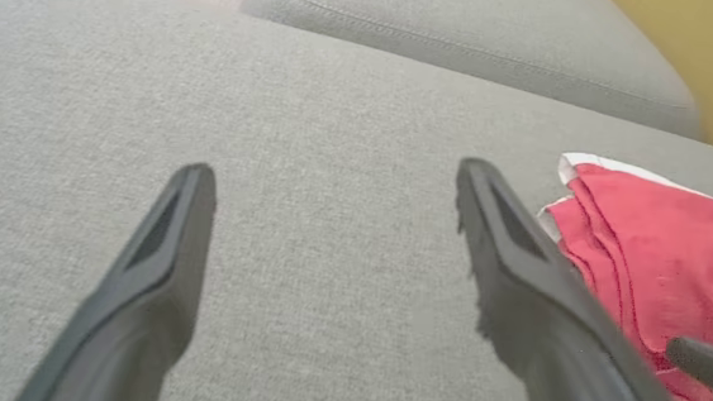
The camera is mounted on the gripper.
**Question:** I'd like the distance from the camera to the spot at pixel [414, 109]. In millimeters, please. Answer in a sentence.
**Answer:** The camera sees the spot at pixel [414, 109] at a depth of 416 mm.

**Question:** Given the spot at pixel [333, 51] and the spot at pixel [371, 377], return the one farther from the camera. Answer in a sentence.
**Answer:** Between the spot at pixel [333, 51] and the spot at pixel [371, 377], the greater distance from the camera belongs to the spot at pixel [333, 51].

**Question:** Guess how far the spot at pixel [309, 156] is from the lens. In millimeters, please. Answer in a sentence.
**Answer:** The depth of the spot at pixel [309, 156] is 335 mm.

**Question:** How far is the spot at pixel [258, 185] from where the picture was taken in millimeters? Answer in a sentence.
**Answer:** The spot at pixel [258, 185] appears at a camera distance of 305 mm.

